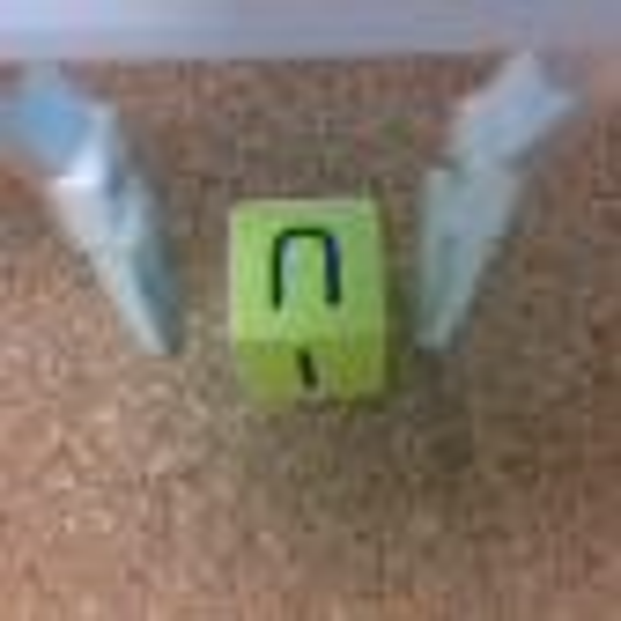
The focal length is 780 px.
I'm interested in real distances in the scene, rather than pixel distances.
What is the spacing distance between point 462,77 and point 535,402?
0.341 ft

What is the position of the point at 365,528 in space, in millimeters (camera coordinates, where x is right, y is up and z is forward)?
(10, -47, 169)

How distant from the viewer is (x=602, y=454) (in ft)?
0.571

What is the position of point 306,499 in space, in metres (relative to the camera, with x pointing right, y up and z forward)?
(-0.002, -0.042, 0.173)

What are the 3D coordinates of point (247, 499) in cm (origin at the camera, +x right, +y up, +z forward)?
(-1.6, -4.2, 17.4)

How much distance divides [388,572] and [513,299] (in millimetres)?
74

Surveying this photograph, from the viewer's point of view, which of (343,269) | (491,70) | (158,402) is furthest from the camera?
(491,70)

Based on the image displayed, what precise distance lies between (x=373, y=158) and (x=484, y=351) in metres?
0.066

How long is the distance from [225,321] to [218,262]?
1.8 cm

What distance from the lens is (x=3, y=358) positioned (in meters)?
0.195

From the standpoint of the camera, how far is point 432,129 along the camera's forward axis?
22.3 centimetres

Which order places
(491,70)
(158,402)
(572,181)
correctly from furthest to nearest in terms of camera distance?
(491,70) → (572,181) → (158,402)

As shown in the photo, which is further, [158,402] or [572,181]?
[572,181]

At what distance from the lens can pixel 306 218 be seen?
0.169 m

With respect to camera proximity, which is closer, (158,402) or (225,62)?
(158,402)

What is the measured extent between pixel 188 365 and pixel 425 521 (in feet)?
0.221

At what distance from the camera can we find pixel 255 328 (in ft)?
0.519

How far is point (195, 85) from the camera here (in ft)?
0.780

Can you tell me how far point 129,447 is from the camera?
182 millimetres

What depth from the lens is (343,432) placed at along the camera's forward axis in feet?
0.591

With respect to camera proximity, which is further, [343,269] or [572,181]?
[572,181]

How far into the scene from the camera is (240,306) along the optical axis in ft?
0.527

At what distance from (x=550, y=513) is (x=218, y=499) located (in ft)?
0.238
